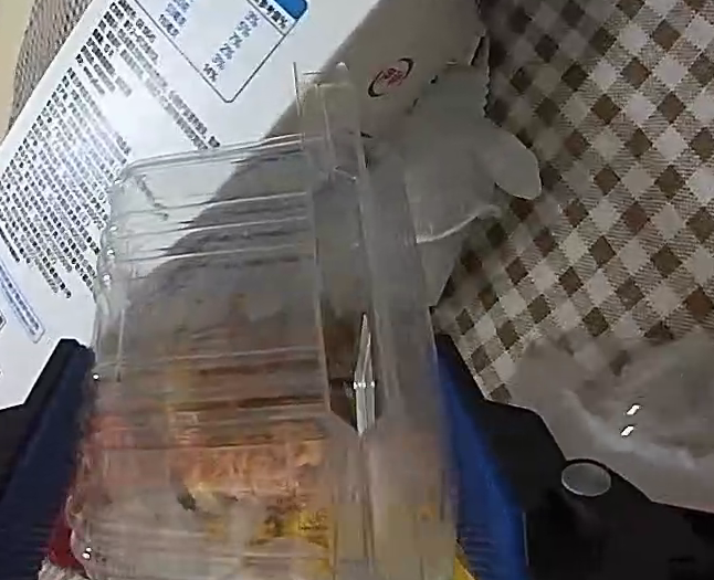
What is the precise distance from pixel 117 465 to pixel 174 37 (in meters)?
0.105

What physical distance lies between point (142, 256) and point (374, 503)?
0.205 feet

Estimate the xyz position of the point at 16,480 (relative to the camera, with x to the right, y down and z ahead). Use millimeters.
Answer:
(-43, 26, 78)

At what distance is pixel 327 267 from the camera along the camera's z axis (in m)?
0.117

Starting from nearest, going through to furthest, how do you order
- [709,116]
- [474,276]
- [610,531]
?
[610,531] < [709,116] < [474,276]

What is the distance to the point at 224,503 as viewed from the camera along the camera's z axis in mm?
98

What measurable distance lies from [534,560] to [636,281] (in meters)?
0.108

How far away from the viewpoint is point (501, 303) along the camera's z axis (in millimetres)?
201

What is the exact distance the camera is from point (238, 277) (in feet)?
0.384

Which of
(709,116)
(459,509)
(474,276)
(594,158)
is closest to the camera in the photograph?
(459,509)

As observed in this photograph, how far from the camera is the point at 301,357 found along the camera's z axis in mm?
108

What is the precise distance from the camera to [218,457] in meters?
0.101

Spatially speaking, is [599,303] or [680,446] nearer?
[680,446]

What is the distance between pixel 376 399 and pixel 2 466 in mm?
55

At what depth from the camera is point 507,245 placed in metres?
0.199

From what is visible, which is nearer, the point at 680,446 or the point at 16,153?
the point at 680,446

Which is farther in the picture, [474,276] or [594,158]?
[474,276]

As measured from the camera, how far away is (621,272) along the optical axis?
0.168m

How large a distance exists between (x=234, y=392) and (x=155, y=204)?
0.045 m

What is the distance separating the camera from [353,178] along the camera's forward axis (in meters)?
0.127

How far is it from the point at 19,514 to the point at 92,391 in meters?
0.034

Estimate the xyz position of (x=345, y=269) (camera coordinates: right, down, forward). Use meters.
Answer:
(-0.002, -0.004, 0.117)

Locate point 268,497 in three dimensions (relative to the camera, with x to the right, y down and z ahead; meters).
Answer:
(-0.012, 0.031, 0.098)
